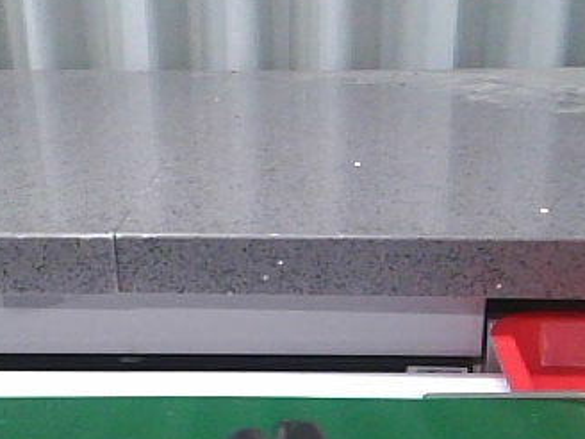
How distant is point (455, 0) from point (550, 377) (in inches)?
21.61

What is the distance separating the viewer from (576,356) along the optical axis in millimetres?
542

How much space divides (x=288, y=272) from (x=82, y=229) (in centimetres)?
12.9

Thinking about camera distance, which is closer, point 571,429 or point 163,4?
point 571,429

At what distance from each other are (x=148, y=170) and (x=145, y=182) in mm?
30

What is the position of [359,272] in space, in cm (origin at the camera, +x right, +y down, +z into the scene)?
(4.0, 3.2, 52.5)

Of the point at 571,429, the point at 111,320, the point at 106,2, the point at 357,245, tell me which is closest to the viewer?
the point at 571,429

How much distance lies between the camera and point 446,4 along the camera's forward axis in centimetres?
97.6

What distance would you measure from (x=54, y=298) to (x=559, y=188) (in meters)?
0.341

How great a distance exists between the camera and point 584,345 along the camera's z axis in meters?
0.539

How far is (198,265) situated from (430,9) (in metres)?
0.559

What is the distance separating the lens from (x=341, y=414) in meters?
0.375

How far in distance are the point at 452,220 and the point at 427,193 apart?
52 millimetres

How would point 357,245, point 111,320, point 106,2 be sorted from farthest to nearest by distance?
point 106,2, point 111,320, point 357,245

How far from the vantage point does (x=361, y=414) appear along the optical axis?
1.229ft

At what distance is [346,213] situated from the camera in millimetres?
560

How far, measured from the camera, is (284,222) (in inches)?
21.38

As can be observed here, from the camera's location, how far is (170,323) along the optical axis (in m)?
0.557

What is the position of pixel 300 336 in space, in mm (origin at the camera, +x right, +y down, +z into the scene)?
(5, 75, 558)

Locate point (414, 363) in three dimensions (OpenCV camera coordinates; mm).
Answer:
(79, 92, 564)

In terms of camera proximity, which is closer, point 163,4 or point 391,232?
point 391,232

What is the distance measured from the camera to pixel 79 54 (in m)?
1.000
